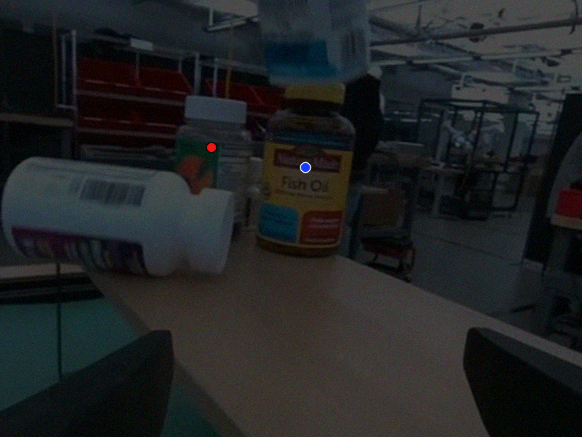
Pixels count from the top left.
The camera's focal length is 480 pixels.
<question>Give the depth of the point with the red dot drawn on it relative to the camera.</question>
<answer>36.8 centimeters</answer>
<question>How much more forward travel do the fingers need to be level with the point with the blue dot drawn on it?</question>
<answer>27.1 centimeters</answer>
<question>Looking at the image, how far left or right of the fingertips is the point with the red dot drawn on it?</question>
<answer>Left by 5.8 centimeters</answer>
